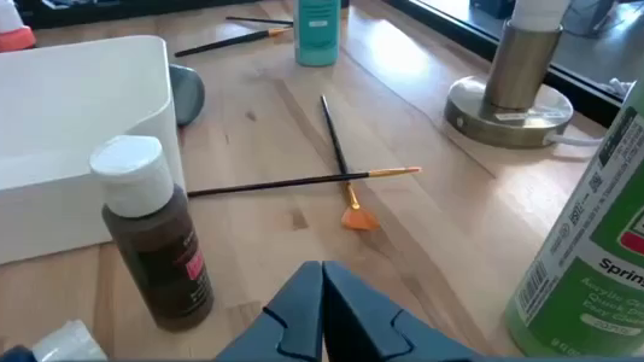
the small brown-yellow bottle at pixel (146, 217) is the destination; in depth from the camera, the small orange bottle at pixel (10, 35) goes closer
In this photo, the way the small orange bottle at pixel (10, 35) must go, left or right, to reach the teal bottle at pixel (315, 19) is right.
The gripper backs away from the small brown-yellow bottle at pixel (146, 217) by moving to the right.
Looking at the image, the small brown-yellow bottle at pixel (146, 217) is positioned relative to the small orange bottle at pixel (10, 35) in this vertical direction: down.
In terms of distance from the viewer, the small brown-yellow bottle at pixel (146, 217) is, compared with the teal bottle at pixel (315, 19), closer.
